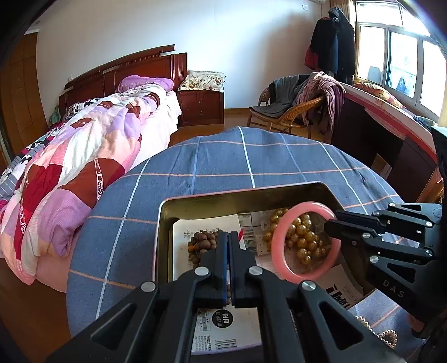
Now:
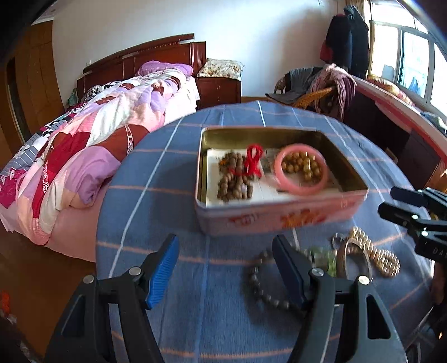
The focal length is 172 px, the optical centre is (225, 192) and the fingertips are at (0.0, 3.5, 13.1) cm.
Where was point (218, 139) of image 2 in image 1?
[185, 206]
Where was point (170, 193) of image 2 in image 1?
[132, 289]
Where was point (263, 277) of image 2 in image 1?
out of view
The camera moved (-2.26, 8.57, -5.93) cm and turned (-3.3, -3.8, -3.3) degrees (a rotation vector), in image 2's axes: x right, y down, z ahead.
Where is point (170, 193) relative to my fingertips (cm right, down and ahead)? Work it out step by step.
In image 1: (132, 289)
Lens distortion: too large to triangulate
Depth ~ 20.6 cm
Right of the camera ~ -6.8 cm
Down from the camera ~ 0.1 cm
Offset = (right, down, depth) - fingertips = (-6.8, 0.1, 20.6) - (0.0, 3.5, 13.1) = (-6.8, -3.4, 7.5) cm
Would the fingertips close on that exact spot? no
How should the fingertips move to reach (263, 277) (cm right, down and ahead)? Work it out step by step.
In image 1: out of view, so can't triangulate
Depth ~ 13.8 cm
Right of the camera ~ 3.4 cm
Down from the camera ~ 7.6 cm
Offset = (right, down, depth) - fingertips = (3.4, 7.6, 13.8) - (0.0, 3.5, 13.1) = (3.4, 4.1, 0.7) cm
Would the fingertips close on that exact spot? no
